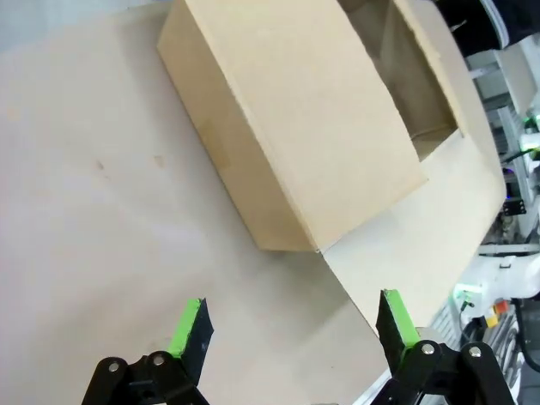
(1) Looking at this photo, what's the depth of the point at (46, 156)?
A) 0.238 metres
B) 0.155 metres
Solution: A) 0.238 metres
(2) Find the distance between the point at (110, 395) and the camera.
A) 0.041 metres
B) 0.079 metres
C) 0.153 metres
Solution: B) 0.079 metres
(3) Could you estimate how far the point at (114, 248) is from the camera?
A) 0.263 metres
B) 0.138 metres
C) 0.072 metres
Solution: A) 0.263 metres
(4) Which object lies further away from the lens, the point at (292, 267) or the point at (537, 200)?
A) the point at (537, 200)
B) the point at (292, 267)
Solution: A) the point at (537, 200)
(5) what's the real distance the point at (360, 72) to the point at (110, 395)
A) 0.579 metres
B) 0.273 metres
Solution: B) 0.273 metres
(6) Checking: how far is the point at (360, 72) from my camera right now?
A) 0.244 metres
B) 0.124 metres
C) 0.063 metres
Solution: A) 0.244 metres
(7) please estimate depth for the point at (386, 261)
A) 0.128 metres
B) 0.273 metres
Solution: B) 0.273 metres
